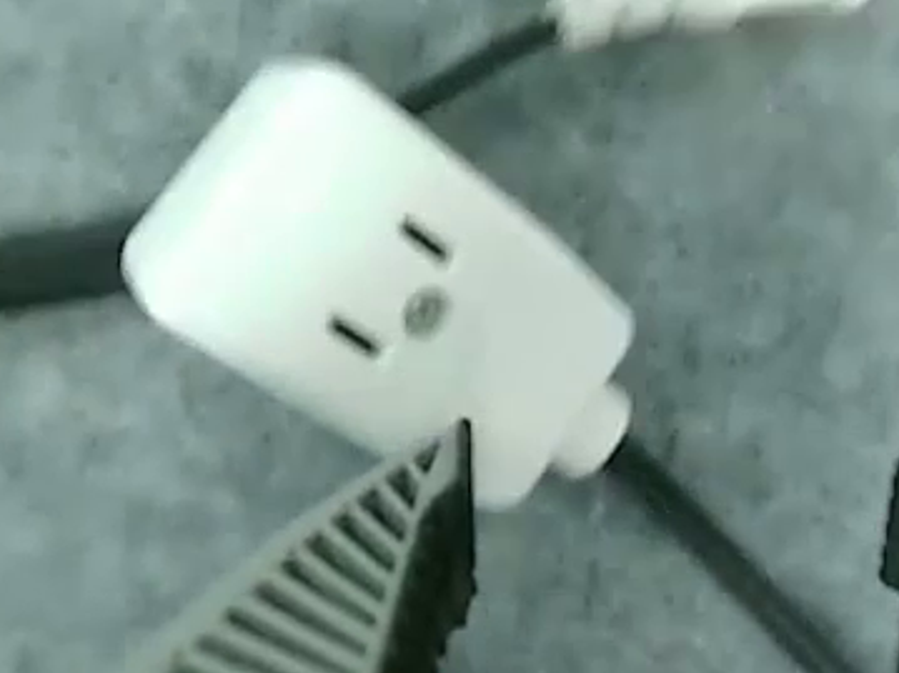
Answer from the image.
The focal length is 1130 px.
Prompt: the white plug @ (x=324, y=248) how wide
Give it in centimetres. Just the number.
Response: 3

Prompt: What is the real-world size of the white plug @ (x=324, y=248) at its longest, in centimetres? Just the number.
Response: 6

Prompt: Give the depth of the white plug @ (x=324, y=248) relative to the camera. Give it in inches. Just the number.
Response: 4

